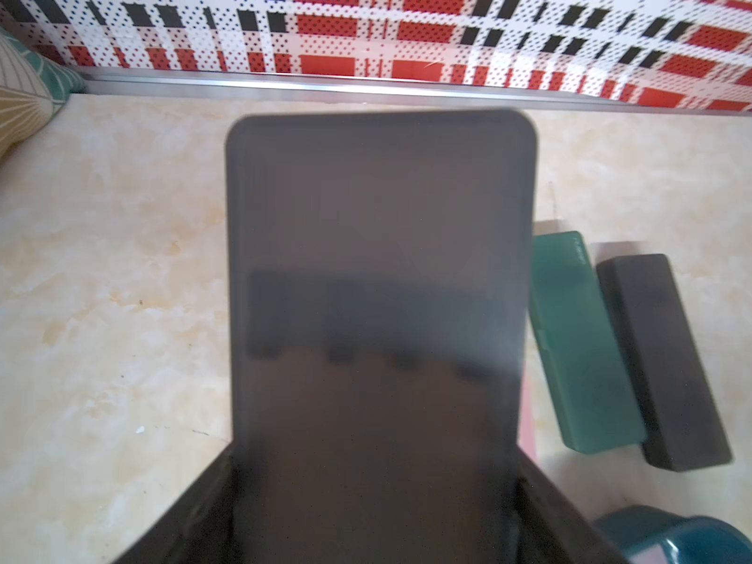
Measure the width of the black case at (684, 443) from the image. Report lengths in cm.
Best guess: 7.0 cm.
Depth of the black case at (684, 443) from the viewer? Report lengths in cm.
29.2 cm, roughly.
